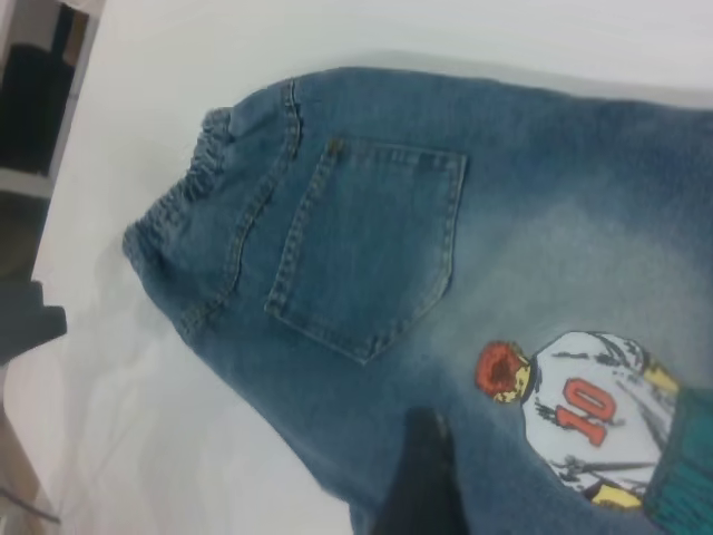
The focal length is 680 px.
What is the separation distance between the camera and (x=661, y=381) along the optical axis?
10.70 inches

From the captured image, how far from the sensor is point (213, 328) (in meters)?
0.459

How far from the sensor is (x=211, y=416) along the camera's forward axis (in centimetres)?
49.0

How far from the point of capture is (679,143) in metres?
0.283

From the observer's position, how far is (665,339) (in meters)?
0.274

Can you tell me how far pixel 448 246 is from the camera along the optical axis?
35.6 centimetres

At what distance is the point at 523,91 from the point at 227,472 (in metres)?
0.312

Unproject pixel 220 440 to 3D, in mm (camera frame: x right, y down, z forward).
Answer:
(-92, 118, 479)

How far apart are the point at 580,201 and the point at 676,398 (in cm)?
9.3

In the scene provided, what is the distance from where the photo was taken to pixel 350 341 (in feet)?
1.279

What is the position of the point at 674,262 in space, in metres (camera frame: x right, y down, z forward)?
(0.131, -0.004, 0.277)

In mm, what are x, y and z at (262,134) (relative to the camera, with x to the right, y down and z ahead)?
(-62, -99, 480)

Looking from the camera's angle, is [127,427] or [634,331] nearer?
[634,331]

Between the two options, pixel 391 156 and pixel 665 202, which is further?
pixel 391 156

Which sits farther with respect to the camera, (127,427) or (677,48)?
(127,427)

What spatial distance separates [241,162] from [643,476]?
13.25 inches

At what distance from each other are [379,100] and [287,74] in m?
0.100

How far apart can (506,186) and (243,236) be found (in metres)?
0.204

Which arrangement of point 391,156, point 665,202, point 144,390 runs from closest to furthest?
1. point 665,202
2. point 391,156
3. point 144,390

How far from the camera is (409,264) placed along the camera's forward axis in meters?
0.372

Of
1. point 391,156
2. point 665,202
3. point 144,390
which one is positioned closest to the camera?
point 665,202

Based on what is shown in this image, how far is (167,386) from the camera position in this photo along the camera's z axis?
0.535 meters

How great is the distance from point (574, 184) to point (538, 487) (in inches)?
5.37
